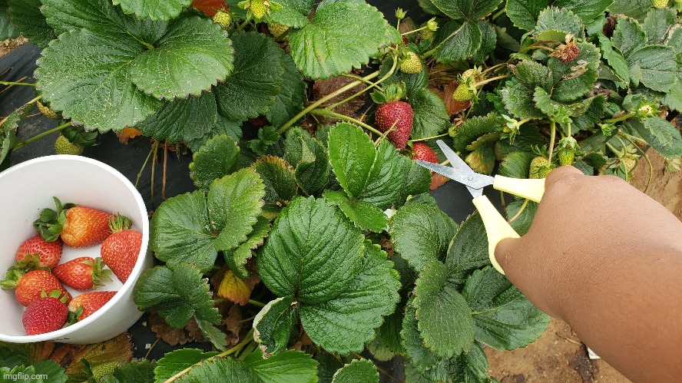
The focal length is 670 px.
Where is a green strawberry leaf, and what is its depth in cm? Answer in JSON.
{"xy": [100, 84], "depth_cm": 43.0}
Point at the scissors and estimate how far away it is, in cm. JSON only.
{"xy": [481, 201], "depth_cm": 46.8}
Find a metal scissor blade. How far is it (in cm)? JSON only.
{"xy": [460, 176], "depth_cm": 48.7}
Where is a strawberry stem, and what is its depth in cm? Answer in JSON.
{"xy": [322, 101], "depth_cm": 55.9}
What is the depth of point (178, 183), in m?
0.583
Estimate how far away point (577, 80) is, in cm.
53.5
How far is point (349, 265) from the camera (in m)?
0.436
